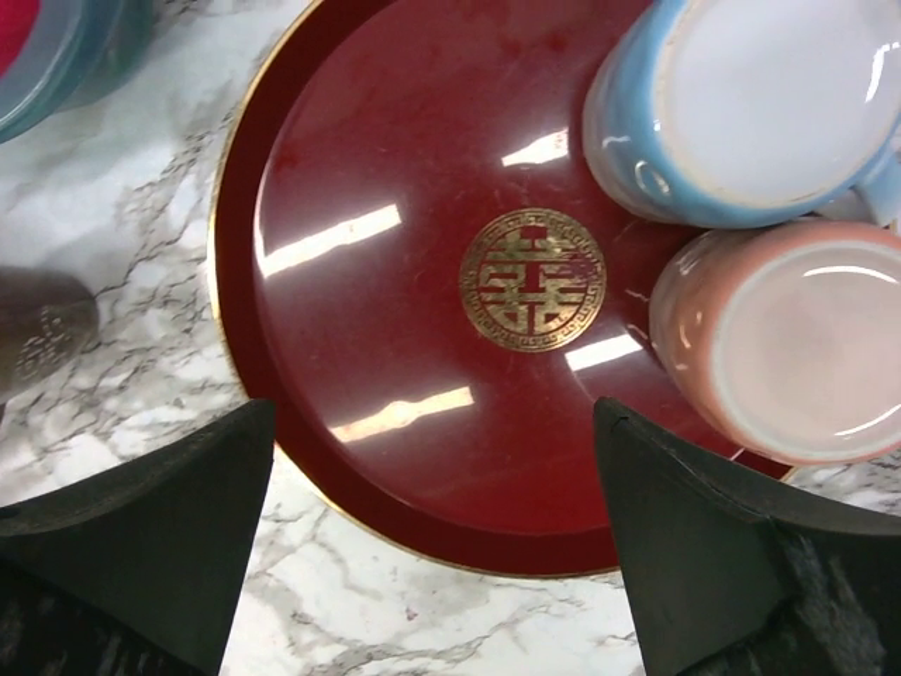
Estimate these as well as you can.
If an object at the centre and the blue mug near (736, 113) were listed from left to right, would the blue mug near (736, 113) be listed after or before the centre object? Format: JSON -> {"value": "after"}
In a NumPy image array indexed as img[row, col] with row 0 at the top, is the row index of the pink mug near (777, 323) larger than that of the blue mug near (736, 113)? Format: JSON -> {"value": "yes"}
